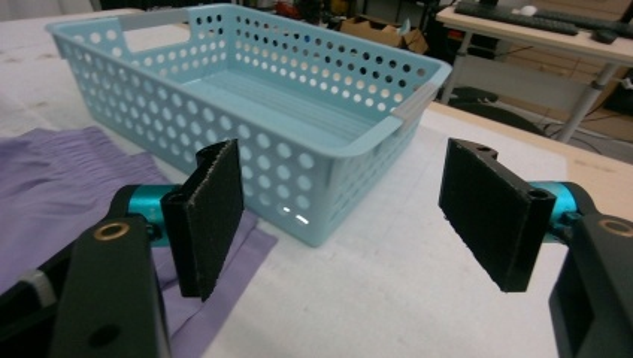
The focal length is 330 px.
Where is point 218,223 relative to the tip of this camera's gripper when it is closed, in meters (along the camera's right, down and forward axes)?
(-0.035, 0.005, -0.025)

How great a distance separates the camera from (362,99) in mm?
363

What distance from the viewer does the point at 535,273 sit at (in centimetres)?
22.1

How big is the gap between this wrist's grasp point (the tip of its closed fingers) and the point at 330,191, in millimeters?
69

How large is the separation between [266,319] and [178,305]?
47 mm

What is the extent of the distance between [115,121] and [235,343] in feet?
0.74

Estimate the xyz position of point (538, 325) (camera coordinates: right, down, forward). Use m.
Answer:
(0.130, 0.086, 0.188)

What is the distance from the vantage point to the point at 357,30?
251.1 centimetres

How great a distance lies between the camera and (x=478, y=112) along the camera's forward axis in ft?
3.29

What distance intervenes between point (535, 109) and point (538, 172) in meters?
2.18

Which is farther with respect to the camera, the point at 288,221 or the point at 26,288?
the point at 288,221

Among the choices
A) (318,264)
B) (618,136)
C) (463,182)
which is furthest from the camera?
(618,136)

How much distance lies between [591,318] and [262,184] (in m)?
0.17

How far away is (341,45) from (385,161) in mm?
157

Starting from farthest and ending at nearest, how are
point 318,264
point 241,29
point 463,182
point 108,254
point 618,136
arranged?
point 618,136 > point 241,29 > point 318,264 > point 463,182 > point 108,254

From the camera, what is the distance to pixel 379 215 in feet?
0.82

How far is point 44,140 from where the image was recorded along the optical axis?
213 mm

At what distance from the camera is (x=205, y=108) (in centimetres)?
20.2

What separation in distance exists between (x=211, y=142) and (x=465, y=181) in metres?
0.17

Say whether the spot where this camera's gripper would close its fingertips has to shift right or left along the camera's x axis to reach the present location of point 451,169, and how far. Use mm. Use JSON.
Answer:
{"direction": "right", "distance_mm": 35}

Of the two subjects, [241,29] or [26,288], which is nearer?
[26,288]

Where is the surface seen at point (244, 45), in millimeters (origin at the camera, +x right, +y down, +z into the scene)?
(-93, -172, 417)

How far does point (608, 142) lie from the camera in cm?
191.2

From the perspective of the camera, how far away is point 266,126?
0.587 feet

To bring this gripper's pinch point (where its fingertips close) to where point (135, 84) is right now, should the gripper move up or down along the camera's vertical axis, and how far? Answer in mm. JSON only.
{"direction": "up", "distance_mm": 75}

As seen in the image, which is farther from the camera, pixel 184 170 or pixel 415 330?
pixel 184 170

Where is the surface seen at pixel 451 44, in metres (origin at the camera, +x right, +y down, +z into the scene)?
(1.078, -1.072, 2.569)
